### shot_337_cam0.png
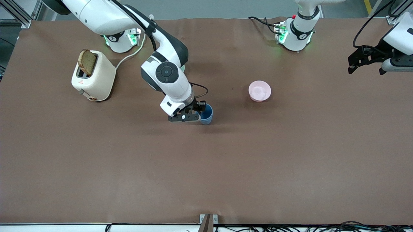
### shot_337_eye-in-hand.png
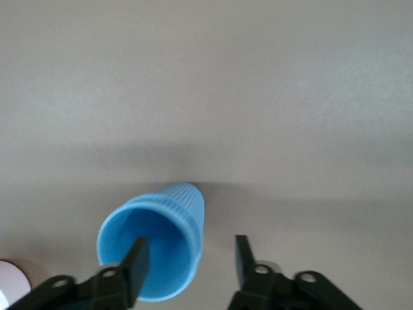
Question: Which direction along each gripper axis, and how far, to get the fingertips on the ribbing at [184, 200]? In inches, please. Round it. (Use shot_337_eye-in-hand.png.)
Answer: Left 0 inches, up 0 inches, forward 3 inches

